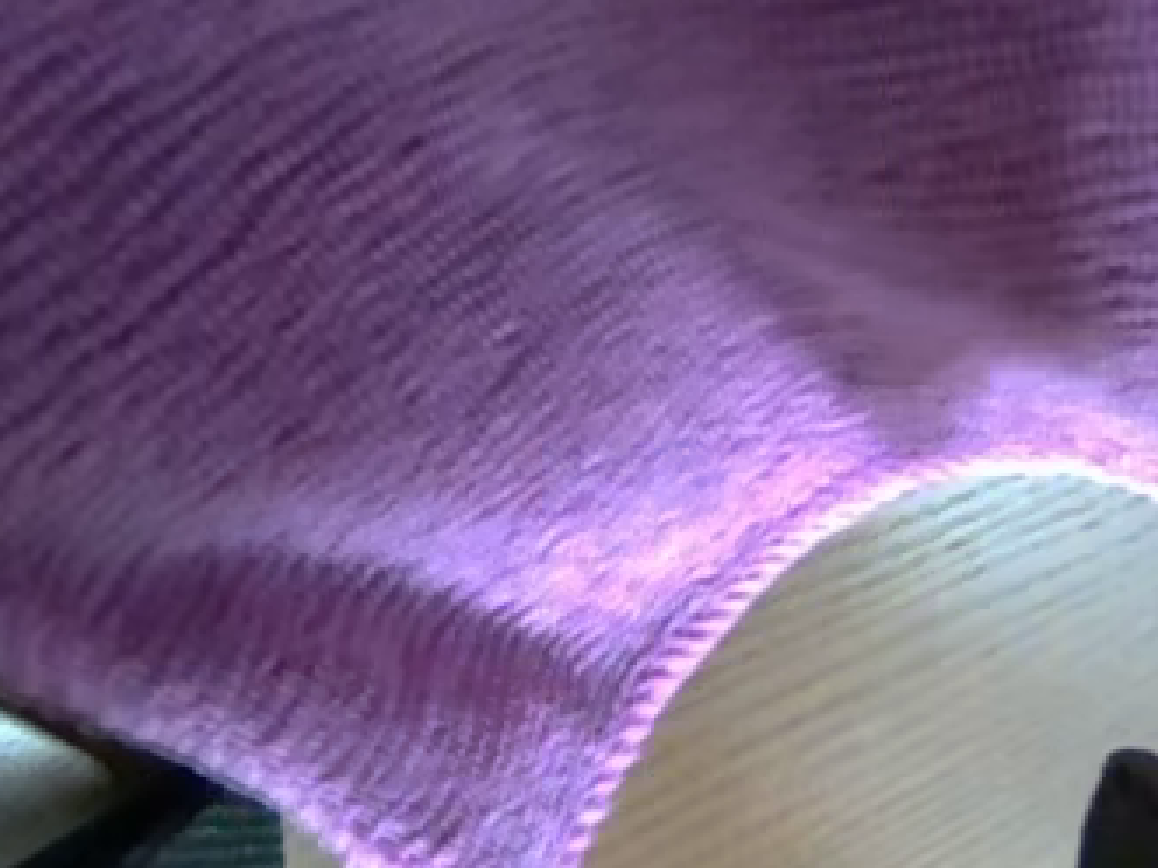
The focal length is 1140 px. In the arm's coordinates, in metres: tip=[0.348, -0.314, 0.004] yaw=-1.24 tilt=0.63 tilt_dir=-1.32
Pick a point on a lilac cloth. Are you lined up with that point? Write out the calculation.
Lilac cloth: at (316, 208)
Spot straight below the gripper: (589, 733)
Error right in the image ~ -0.015 m
Error up in the image ~ 0.051 m
Image right, in the arm's axes = (cos(yaw), sin(yaw)) = (cos(-1.24), sin(-1.24)) = (0.325, -0.946)
Image up, in the arm's axes = (-sin(yaw), cos(yaw)) = (0.946, 0.325)
Move = error right * image right + error up * image up = -0.015 * (0.325, -0.946) + 0.051 * (0.946, 0.325) = (0.043, 0.031) m
Goal = tip + move = (0.348, -0.314) + (0.043, 0.031) = (0.391, -0.283) m
Length of the move = sqrt(0.043**2 + 0.031**2) = 0.053 m
Lined up (within 0.02 m)? 0.053 >= 0.02, so no
